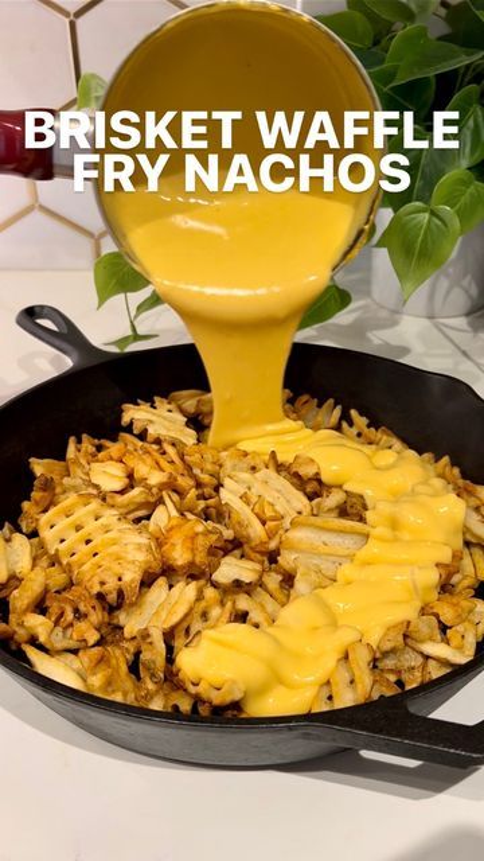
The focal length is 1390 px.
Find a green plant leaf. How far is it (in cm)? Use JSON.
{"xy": [420, 242], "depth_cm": 101.4}
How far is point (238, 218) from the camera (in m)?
0.942
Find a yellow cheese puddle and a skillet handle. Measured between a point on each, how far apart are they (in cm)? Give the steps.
Yellow cheese puddle: at (358, 587), depth ≈ 86.9 cm
Skillet handle: at (61, 335), depth ≈ 104.4 cm
Gap across the image ≈ 26.8 cm
Depth gap = 104.4 − 86.9 = 17.5 cm
Total distance = √(gap across the image² + depth gap²) = √(26.8² + 17.5²) = 32.0 cm
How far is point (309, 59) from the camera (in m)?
0.904
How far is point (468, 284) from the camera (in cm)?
120.5
